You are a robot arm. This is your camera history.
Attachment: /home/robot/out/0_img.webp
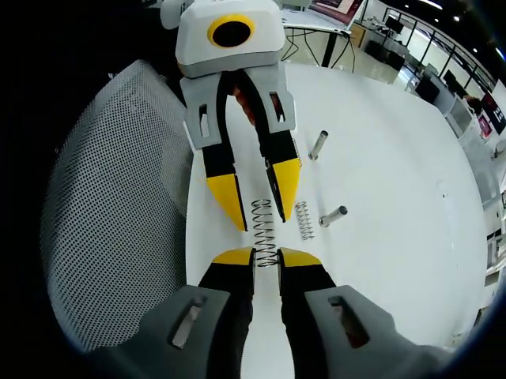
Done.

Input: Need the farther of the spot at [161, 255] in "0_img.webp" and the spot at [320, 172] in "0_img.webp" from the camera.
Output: The spot at [320, 172] in "0_img.webp" is further.
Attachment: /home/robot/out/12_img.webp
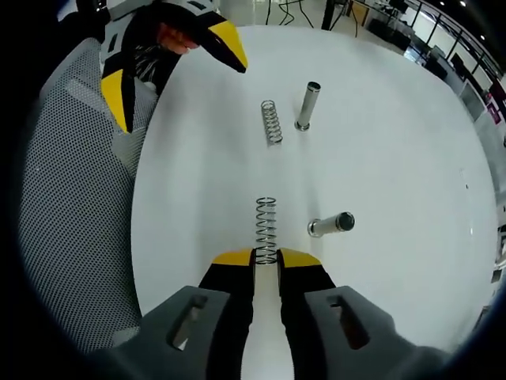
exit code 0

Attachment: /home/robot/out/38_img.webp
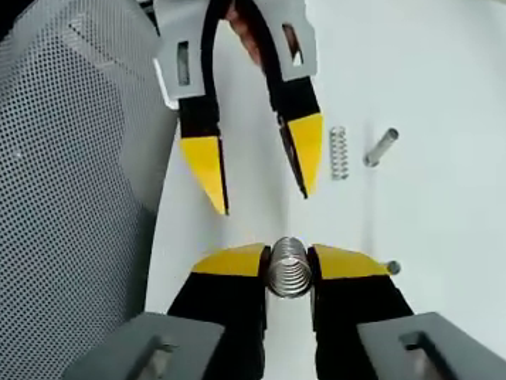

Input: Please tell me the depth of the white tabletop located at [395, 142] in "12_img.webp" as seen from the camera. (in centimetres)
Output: Close to 18.9cm.
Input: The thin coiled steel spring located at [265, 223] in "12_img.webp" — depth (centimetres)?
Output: Roughly 14.4cm from the viewpoint.
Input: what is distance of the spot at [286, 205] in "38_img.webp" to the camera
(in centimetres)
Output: Looks like 27.5cm.
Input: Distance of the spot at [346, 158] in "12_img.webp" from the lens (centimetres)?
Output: I'd say 17.2cm.
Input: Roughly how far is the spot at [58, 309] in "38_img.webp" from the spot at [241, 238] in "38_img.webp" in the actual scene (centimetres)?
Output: Close to 17.6cm.
